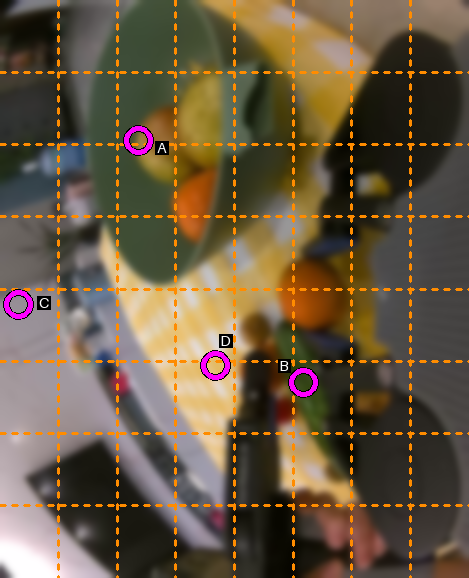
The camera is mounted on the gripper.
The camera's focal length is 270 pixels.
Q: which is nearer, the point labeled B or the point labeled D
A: The point labeled B
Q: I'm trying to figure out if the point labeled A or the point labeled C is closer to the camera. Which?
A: The point labeled A
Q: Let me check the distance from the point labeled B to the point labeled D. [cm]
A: Approximately 17.9 centimetres
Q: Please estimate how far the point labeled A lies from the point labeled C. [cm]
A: Approximately 203.7 centimetres
